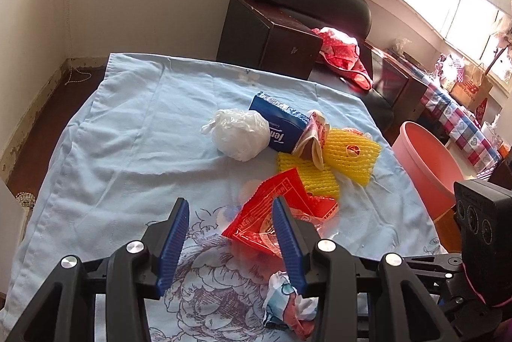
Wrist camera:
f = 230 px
What distance separates the white plastic bag at (239,133) from the camera, in centimetres? Tell me briefly.
It's roughly 23.5 cm from the lens.
width of the white plastic bag at (239,133), in centimetres? Tell me briefly.
It measures about 6.5 cm.
How far do you reckon the blue tissue pack at (287,122) is from the white plastic bag at (239,133), in centimetres? Tell me briefly.
Around 7.0 cm, point to point.
Say which is nearer to the lens: the red plastic packet at (252,228) or the blue tissue pack. Tell me briefly.
The red plastic packet is closer.
Report the depth value at the pink bucket. (Unit: centimetres) Tell me briefly.
It's 43.1 cm away.
